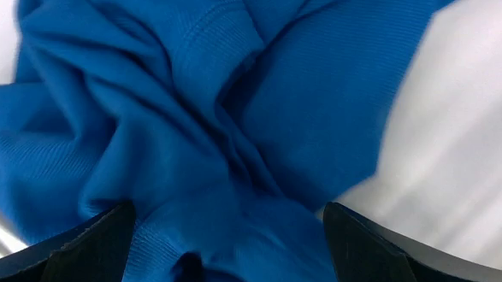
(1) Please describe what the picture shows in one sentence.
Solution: The picture shows a close-up of crumpled blue fabric lying on a pale surface, with two dark gripper fingers at the bottom edge.
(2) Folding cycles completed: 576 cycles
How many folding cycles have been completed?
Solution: A total of 576 folding cycles have been completed.
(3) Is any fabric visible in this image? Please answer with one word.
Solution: Yes
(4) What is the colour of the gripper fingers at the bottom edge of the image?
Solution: The gripper fingers are black.
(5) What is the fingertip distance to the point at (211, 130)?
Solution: roughly 0.037 metres
